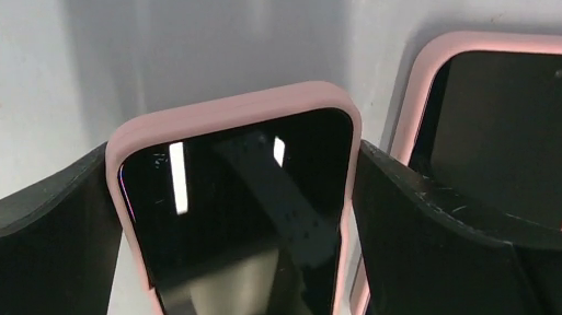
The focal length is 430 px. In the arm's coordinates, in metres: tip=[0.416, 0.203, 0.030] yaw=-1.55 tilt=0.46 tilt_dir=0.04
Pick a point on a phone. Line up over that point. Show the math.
Phone: at (230, 188)
Going straight down, the gripper lands at: (240, 147)
Gap right in the image ≈ -0.002 m
Gap up in the image ≈ 0.000 m
Image right, in the arm's axes = (cos(yaw), sin(yaw)) = (cos(-1.55), sin(-1.55)) = (0.021, -1.000)
Image up, in the arm's axes = (-sin(yaw), cos(yaw)) = (1.000, 0.021)
Move = gap right * image right + gap up * image up = -0.002 * (0.021, -1.000) + 0.000 * (1.000, 0.021) = (0.000, 0.002) m
New position = tip + move = (0.416, 0.203) + (0.000, 0.002) = (0.416, 0.205) m
Distance to move = sqrt(0.000^2 + 0.002^2) = 0.002 m
Lined up to begin with (within 0.02 m)? 0.002 < 0.02, so yes
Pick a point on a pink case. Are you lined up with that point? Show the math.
Pink case: at (201, 118)
Going straight down, the gripper lands at: (240, 147)
Gap right in the image ≈ -0.009 m
Gap up in the image ≈ 0.024 m
Image right, in the arm's axes = (cos(yaw), sin(yaw)) = (cos(-1.55), sin(-1.55)) = (0.021, -1.000)
Image up, in the arm's axes = (-sin(yaw), cos(yaw)) = (1.000, 0.021)
Move = gap right * image right + gap up * image up = -0.009 * (0.021, -1.000) + 0.024 * (1.000, 0.021) = (0.024, 0.010) m
New position = tip + move = (0.416, 0.203) + (0.024, 0.010) = (0.440, 0.213) m
Distance to move = sqrt(0.024^2 + 0.010^2) = 0.026 m
Lined up (within 0.02 m)? 0.026 >= 0.02, so no
